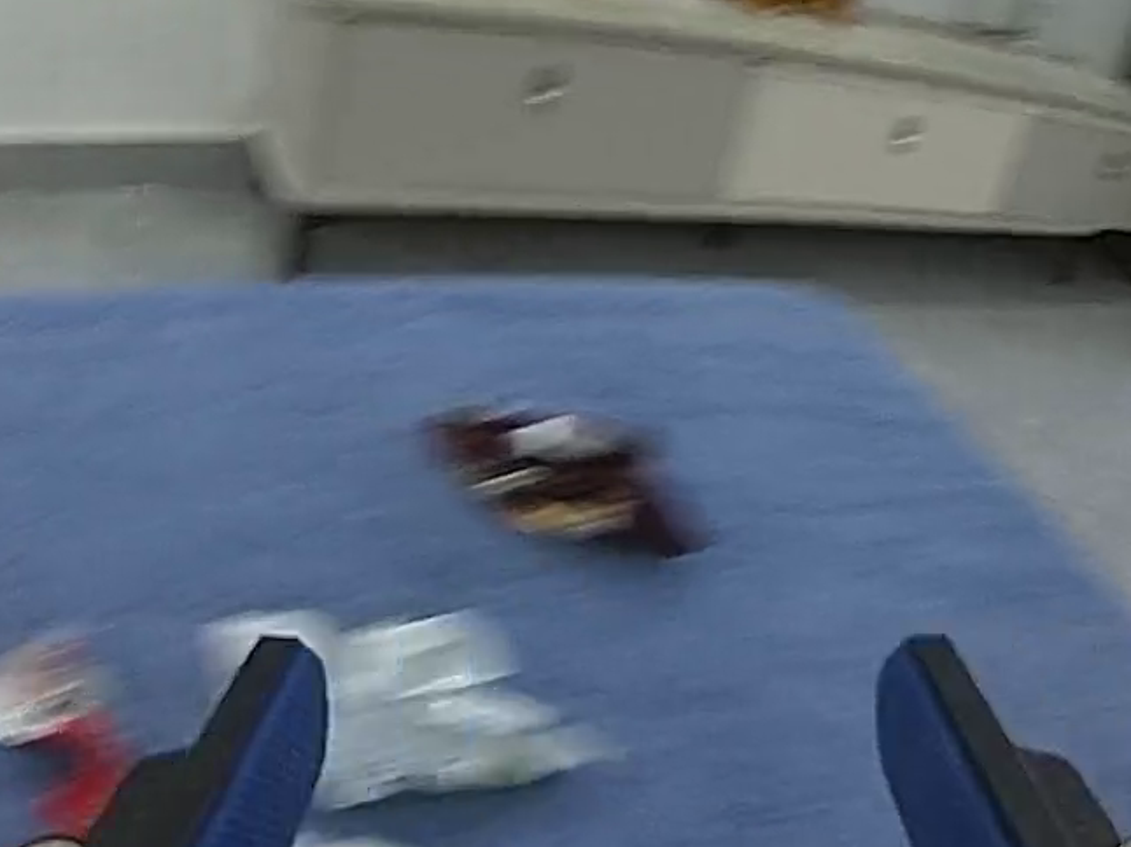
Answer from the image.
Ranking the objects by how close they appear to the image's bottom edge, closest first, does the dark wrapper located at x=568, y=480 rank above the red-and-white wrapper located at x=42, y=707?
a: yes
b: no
b
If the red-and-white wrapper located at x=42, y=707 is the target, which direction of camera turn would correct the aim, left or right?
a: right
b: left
b
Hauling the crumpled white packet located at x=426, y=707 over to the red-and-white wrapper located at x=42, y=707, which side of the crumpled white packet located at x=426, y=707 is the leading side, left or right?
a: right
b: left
b
